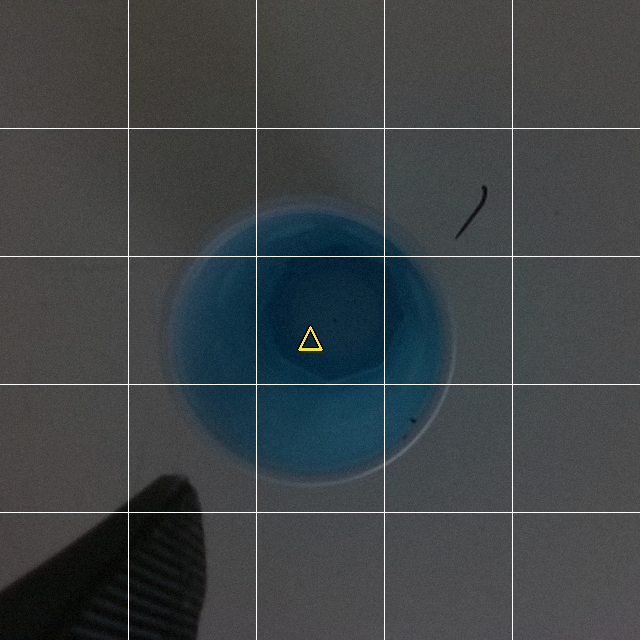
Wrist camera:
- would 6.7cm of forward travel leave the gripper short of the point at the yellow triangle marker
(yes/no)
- Yes
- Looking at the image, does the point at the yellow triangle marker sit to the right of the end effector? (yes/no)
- No
